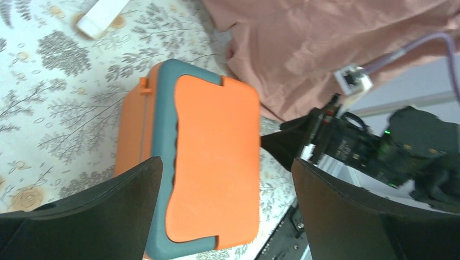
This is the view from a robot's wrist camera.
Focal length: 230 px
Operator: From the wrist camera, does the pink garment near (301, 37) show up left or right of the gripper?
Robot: right
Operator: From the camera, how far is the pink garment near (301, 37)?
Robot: 382 mm
